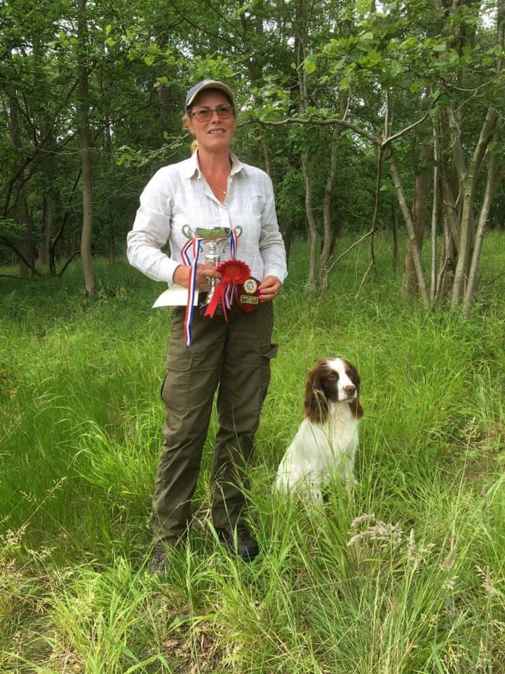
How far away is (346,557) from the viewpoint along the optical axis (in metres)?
1.90

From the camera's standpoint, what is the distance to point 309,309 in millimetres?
5652

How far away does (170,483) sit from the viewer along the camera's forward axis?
2.17 meters

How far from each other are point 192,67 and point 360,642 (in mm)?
4389

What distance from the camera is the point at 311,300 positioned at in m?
6.11

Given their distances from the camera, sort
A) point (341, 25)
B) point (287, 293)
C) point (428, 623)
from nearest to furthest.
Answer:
point (428, 623) < point (341, 25) < point (287, 293)

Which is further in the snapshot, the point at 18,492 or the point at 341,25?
the point at 341,25

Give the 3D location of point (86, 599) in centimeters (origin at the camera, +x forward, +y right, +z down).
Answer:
(177, -62, 98)

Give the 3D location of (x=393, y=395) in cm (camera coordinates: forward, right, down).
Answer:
(325, 98, 40)

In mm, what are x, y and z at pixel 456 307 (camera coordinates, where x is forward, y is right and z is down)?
(4527, 1956, -286)

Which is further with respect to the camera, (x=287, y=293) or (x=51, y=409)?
(x=287, y=293)

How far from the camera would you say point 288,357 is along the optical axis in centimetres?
423

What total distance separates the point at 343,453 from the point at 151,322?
15.1 ft

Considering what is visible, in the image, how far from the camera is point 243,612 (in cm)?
173

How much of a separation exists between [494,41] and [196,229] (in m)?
6.42

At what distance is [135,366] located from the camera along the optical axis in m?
4.20

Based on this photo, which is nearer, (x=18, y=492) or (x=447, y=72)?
(x=18, y=492)

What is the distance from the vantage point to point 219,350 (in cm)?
214

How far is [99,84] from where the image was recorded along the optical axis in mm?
9359

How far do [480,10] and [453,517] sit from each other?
362 cm

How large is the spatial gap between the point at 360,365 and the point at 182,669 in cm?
253

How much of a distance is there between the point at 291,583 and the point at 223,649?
13.6 inches

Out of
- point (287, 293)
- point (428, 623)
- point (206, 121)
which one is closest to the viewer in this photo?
point (428, 623)
